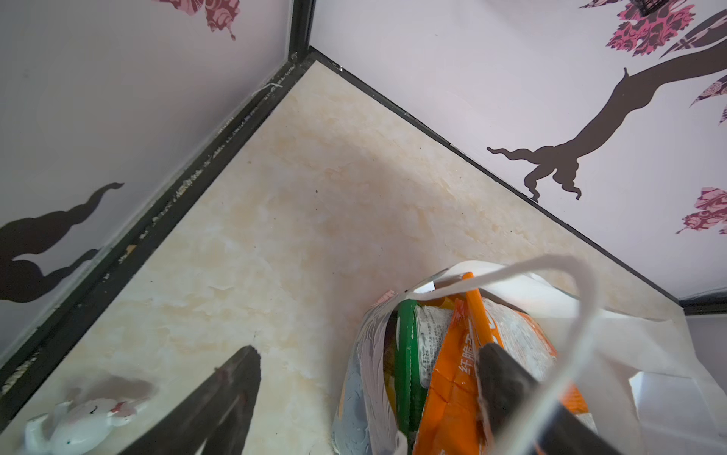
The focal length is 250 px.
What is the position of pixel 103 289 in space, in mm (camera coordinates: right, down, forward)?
(-303, 79, 291)

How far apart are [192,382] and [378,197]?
13.23 inches

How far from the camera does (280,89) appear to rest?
47.9 centimetres

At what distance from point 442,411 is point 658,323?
6.35 inches

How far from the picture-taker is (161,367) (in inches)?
10.47

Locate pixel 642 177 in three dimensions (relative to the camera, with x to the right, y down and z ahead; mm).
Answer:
(570, -74, 525)

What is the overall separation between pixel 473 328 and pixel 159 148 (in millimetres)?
409

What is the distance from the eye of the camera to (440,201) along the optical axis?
498mm

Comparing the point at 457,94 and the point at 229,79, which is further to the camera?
the point at 457,94

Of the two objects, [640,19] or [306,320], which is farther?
[640,19]

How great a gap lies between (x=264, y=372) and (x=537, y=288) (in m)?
0.300

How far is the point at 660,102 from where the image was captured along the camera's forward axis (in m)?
0.424

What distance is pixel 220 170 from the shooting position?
367 millimetres

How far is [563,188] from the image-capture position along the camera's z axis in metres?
0.598

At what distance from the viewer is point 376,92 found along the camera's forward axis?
1.836ft

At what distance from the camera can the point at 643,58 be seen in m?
0.390

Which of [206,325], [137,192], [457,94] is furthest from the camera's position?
[457,94]
